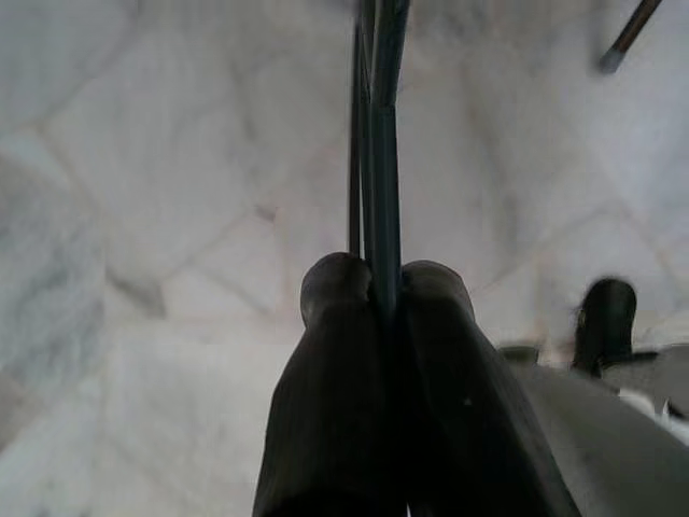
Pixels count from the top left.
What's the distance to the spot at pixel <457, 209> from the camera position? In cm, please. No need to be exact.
62 cm.
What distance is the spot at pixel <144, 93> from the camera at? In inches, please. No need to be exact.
25 in.
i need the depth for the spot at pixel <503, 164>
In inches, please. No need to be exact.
24 in.
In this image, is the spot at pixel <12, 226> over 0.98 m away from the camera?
No.
